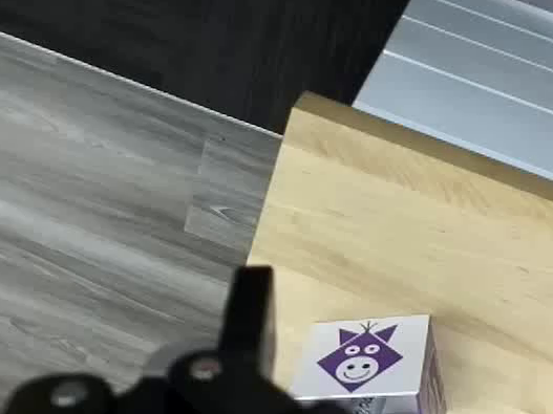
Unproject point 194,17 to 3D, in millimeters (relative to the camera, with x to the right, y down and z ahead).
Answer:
(-137, -324, 1336)

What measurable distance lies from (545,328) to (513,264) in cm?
5.0

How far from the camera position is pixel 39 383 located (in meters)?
0.110

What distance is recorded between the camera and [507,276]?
0.470 m

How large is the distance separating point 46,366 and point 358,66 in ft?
3.344

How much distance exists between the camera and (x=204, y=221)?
1.518m

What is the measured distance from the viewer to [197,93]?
1.397 m

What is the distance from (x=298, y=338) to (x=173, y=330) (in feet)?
3.811

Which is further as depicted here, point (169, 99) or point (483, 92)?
point (169, 99)

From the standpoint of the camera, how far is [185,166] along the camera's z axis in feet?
4.839

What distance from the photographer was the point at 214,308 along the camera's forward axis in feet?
5.261

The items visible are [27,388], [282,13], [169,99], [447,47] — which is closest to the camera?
[27,388]

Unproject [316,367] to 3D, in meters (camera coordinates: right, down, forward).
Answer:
(0.025, 0.099, 0.471)

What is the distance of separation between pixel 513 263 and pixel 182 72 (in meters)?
1.013

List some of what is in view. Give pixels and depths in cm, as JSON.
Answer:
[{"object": "box", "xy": [362, 357], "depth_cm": 46.9}]

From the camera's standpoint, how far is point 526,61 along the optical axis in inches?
29.40

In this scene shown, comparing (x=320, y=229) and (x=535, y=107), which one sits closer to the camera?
(x=320, y=229)

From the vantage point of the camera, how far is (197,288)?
5.224 feet
